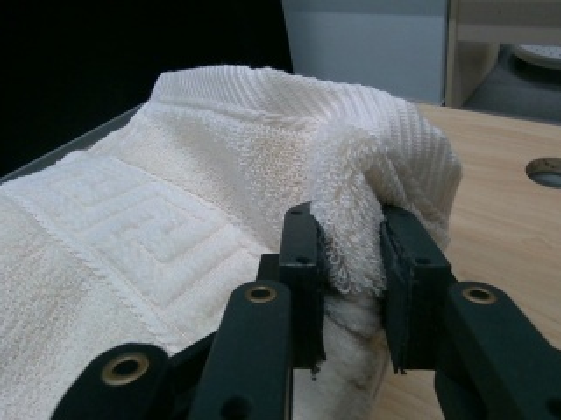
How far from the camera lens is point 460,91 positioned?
1.47m

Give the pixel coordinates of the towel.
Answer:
(205,210)

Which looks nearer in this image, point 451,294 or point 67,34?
point 451,294

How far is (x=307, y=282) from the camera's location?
0.243 feet

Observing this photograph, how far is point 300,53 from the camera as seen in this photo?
1707 millimetres

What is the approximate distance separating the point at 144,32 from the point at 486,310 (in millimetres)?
1209

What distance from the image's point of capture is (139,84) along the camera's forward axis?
3.672ft

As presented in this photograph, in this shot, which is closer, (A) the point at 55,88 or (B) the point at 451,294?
(B) the point at 451,294

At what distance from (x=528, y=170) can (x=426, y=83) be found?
121.9 centimetres

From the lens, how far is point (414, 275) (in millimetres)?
70

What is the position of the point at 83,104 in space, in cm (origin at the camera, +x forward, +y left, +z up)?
(103.0, 50.8, 27.5)

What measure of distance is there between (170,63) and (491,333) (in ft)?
4.10

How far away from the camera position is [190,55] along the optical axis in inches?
47.13

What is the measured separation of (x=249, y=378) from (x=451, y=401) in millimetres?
39

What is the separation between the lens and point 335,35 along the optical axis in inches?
60.60

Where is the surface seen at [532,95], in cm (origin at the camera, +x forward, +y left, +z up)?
(146.0, -102.5, 46.9)

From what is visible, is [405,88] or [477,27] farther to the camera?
[405,88]

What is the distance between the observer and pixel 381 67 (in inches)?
59.31
